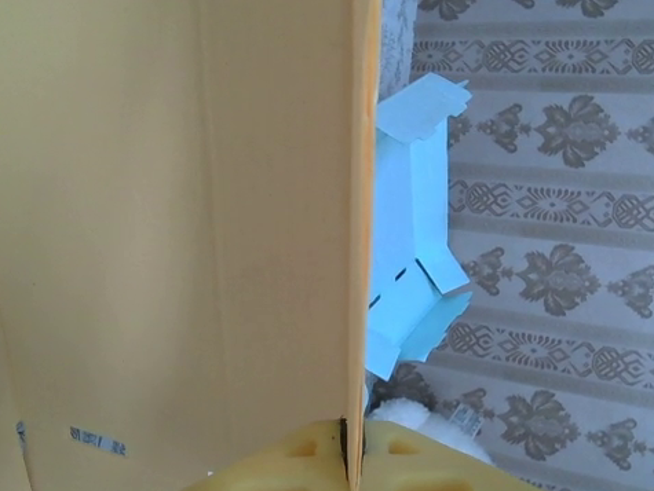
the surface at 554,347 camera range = 504 mm.
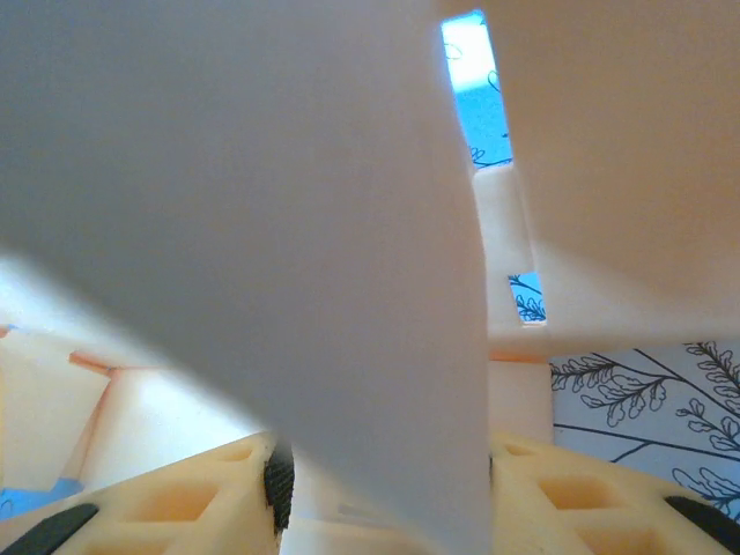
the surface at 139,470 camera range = 141 mm.
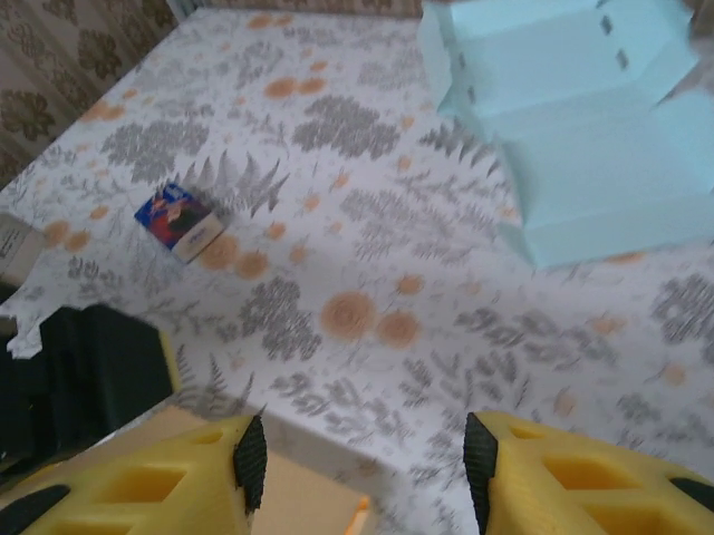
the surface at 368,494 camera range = 269 mm.
